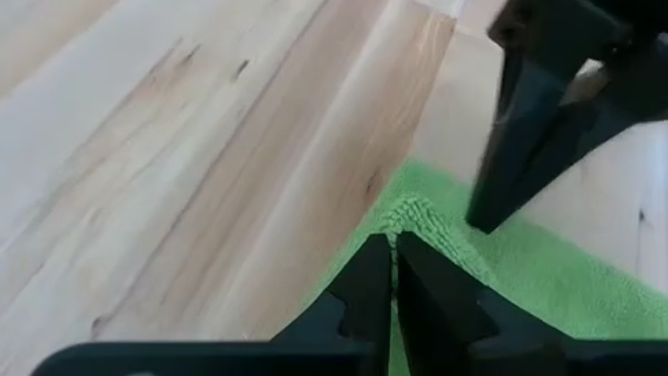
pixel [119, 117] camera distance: 8 inches
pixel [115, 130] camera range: 8 inches
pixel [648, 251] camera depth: 8 inches
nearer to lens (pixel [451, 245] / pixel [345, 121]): pixel [451, 245]
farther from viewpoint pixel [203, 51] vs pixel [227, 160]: pixel [203, 51]
